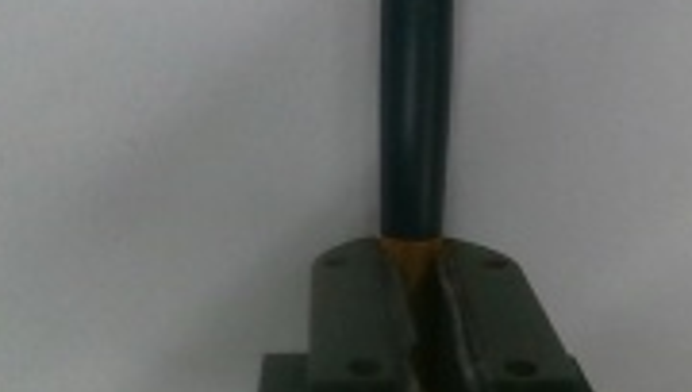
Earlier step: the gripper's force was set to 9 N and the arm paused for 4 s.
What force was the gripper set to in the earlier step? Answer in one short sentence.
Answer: The gripper's force was set to 9 N.
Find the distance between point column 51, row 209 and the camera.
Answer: 10.0 cm
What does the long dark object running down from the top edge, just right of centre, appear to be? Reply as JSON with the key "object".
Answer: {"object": "pencil"}
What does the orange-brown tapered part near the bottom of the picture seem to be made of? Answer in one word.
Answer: Wood
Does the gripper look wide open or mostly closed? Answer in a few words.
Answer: Mostly closed
